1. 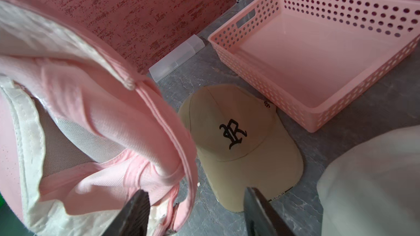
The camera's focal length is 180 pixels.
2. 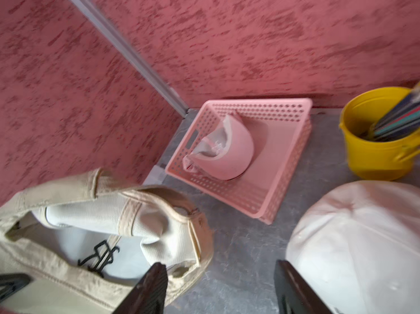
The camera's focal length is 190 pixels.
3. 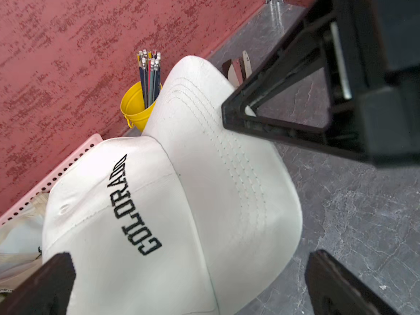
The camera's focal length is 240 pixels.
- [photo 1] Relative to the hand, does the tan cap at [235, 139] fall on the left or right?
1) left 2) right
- 2
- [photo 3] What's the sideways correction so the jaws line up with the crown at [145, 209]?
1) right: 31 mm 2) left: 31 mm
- 2
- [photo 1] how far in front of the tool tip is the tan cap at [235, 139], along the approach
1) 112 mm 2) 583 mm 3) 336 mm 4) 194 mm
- 4
